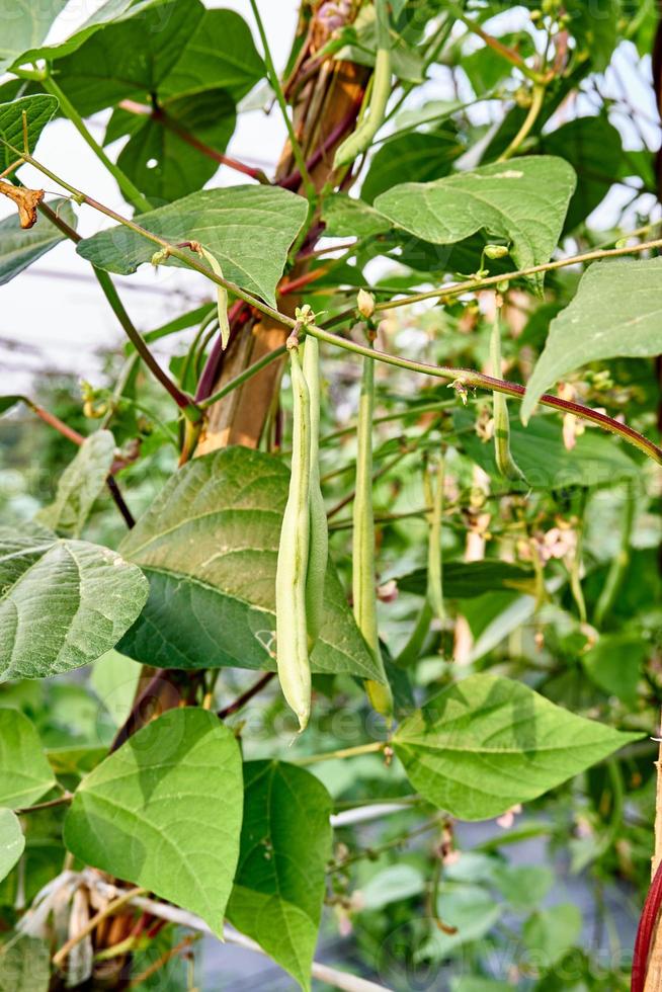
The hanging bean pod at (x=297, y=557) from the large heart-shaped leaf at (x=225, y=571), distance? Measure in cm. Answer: Roughly 10.4 cm.
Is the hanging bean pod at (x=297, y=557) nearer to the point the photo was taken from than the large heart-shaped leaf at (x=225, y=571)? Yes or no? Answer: yes
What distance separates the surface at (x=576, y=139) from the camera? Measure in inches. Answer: Close to 29.4 in.
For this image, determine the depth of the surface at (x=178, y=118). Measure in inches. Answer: The camera is 27.4 in from the surface at (x=178, y=118).
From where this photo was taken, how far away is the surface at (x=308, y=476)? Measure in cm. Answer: Its depth is about 45.1 cm.
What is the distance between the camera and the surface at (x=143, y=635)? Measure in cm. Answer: 53.3 cm or so.
